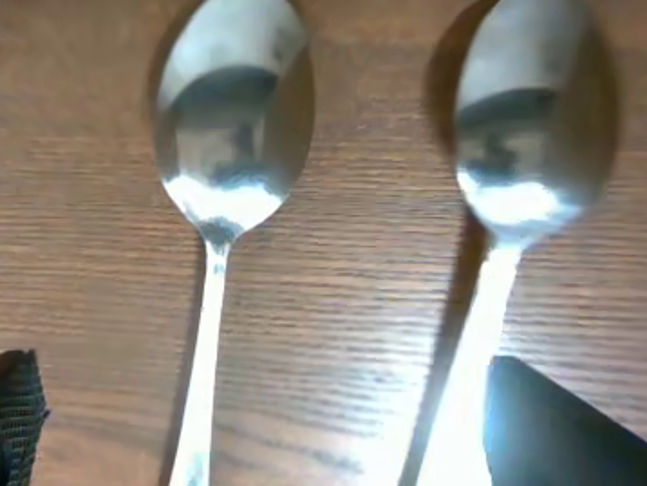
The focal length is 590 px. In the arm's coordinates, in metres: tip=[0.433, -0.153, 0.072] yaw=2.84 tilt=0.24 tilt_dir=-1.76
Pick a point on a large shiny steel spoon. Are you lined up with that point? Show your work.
Large shiny steel spoon: at (535, 118)
Where the gripper would land: (263, 235)
Error right in the picture ≈ 0.069 m
Error up in the picture ≈ 0.036 m
Picture right, in the arm's axes = (cos(yaw), sin(yaw)) = (cos(2.84), sin(2.84)) = (-0.955, 0.297)
Picture up, in the arm's axes = (-sin(yaw), cos(yaw)) = (-0.297, -0.955)
Move = error right × picture right + error up × picture up = 0.069 × (-0.955, 0.297) + 0.036 × (-0.297, -0.955) = (-0.077, -0.014) m
New position = tip + move = (0.433, -0.153) + (-0.077, -0.014) = (0.356, -0.167) m
Length of the move = √((-0.077)² + (-0.014)²) = 0.078 m
Lined up (within 0.02 m)? 0.078 ≥ 0.02, so no
